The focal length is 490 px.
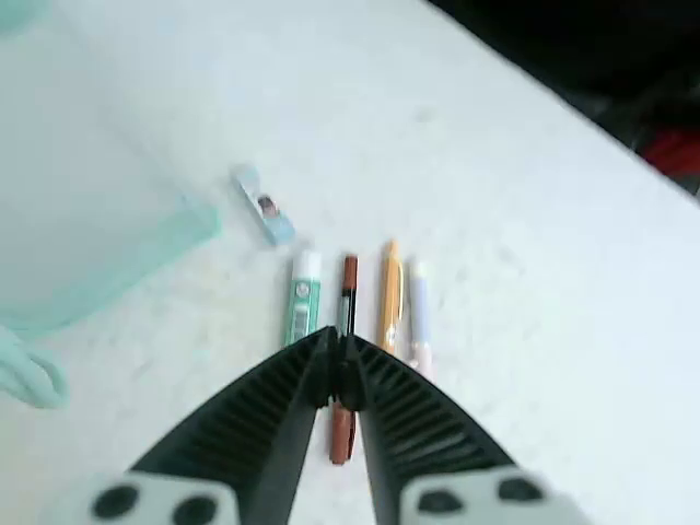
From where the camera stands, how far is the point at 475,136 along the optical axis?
402 millimetres

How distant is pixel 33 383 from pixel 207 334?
98 mm

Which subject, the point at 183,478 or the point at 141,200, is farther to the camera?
the point at 141,200

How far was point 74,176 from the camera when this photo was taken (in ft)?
1.045

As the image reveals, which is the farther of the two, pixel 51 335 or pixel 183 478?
pixel 51 335

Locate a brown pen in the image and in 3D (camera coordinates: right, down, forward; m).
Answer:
(351,286), at (-0.007, 0.016, 0.336)

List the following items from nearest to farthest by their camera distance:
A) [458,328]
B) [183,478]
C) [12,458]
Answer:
[183,478] → [12,458] → [458,328]

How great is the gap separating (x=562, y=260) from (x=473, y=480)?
0.345 m

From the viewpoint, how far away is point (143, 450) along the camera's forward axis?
291mm

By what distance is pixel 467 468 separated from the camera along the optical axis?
84 millimetres

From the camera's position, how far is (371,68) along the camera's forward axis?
15.59 inches

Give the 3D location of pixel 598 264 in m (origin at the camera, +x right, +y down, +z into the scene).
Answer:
(0.191, 0.001, 0.399)

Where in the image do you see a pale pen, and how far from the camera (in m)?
(418,305), 0.349 m

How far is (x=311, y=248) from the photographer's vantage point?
1.128ft

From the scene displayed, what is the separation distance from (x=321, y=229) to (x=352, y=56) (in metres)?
0.149

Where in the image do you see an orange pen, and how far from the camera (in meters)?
(391, 290), 0.342 meters

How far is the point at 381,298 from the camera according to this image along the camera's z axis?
1.141ft

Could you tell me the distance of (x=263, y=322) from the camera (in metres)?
0.324

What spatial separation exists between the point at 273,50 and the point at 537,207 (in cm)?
24.1

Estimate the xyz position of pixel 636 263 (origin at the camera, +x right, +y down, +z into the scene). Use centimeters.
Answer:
(22.6, 0.0, 40.8)

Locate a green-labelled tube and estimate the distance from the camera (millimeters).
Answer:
[301,305], 317 millimeters
